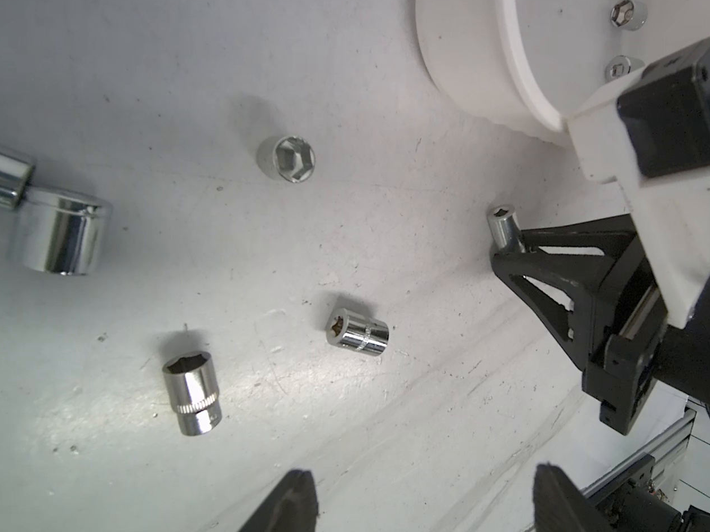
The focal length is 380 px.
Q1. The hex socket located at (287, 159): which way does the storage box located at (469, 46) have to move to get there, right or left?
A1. Left.

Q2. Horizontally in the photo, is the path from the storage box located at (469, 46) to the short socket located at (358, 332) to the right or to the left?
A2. Left.

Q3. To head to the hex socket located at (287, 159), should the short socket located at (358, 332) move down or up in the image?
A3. Up.

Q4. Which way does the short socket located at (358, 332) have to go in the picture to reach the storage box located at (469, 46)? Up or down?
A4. Up.

